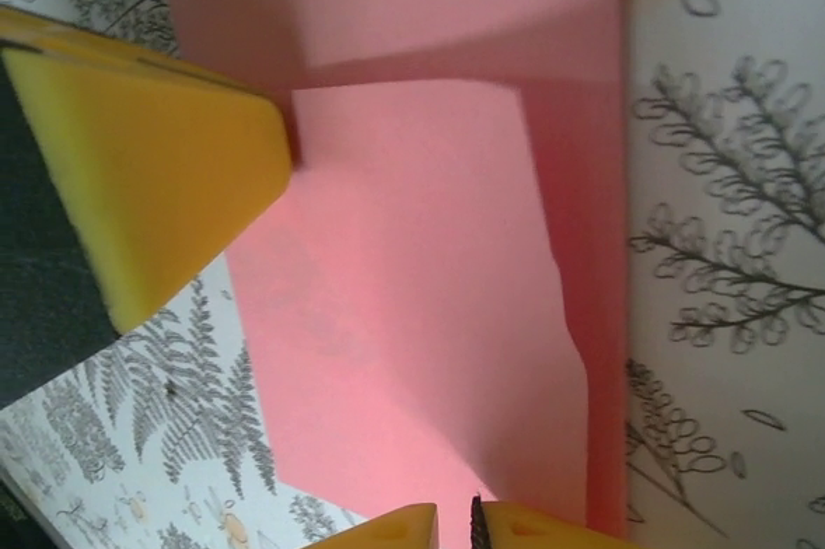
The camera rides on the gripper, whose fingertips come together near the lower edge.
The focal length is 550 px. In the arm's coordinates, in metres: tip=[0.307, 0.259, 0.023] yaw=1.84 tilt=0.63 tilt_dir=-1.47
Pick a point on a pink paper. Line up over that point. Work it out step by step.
Pink paper: at (412, 318)
Going straight down, the gripper lands at: (494, 491)
Error right in the image ≈ -0.017 m
Error up in the image ≈ 0.031 m
Image right, in the arm's axes = (cos(yaw), sin(yaw)) = (cos(1.84), sin(1.84)) = (-0.266, 0.964)
Image up, in the arm's axes = (-sin(yaw), cos(yaw)) = (-0.964, -0.266)
Move = error right × image right + error up × image up = -0.017 × (-0.266, 0.964) + 0.031 × (-0.964, -0.266) = (-0.025, -0.025) m
Goal = tip + move = (0.307, 0.259) + (-0.025, -0.025) = (0.282, 0.234) m
Length of the move = √((-0.025)² + (-0.025)²) = 0.035 m
Lined up before moving (within 0.02 m)? 0.035 ≥ 0.02, so no
